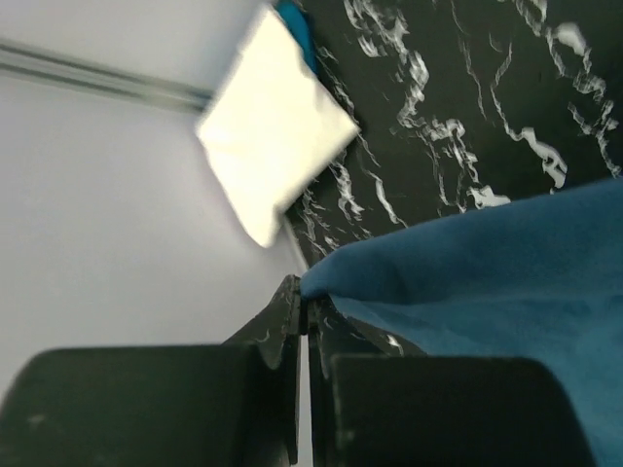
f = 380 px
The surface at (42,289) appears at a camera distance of 36.0 cm.
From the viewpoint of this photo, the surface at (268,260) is 54.5 cm away.
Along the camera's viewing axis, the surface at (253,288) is 50.6 cm out.
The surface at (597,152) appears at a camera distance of 26.3 cm.
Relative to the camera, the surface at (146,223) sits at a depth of 46.1 cm.
